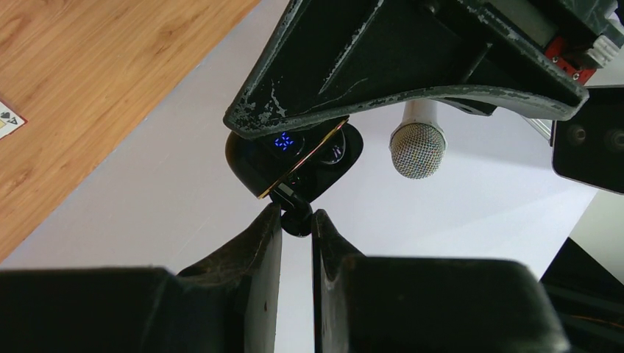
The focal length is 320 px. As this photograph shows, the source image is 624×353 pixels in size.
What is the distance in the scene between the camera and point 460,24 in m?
0.10

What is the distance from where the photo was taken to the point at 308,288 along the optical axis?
688 mm

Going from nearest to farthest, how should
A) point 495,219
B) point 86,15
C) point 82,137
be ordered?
point 86,15 < point 82,137 < point 495,219

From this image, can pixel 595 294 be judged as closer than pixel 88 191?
No

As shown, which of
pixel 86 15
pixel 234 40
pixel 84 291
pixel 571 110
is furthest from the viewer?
pixel 234 40

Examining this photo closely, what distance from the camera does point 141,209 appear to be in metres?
0.64

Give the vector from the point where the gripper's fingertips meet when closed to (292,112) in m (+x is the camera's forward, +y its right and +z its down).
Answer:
(-0.032, 0.000, -0.041)

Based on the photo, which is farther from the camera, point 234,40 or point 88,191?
point 234,40

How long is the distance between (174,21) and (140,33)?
2.67 inches

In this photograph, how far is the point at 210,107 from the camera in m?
0.68

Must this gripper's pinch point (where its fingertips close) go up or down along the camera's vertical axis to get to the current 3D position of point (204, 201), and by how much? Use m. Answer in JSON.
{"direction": "down", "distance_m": 0.037}

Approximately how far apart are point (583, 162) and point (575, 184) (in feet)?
2.80

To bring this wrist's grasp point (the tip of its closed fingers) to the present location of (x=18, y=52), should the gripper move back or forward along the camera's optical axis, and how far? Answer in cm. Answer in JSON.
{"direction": "forward", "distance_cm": 18.1}

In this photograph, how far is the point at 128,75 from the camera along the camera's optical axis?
50.6 cm

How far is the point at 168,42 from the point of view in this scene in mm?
534

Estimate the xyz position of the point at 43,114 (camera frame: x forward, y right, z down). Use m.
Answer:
(0.417, -0.355, -0.081)

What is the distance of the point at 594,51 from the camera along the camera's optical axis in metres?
0.10

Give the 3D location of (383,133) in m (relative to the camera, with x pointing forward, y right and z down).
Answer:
(0.726, 0.171, -0.095)

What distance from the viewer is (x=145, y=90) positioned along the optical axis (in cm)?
58.1

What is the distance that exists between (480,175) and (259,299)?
800 mm

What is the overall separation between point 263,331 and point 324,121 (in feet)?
0.25

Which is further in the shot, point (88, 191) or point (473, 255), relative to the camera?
point (473, 255)

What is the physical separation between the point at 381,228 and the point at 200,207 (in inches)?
15.56

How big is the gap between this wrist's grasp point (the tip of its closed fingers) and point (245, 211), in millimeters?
541

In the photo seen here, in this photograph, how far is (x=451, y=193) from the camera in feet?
2.43

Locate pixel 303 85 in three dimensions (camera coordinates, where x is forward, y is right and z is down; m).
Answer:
(0.114, -0.002, -0.032)

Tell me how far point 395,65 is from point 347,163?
53 mm
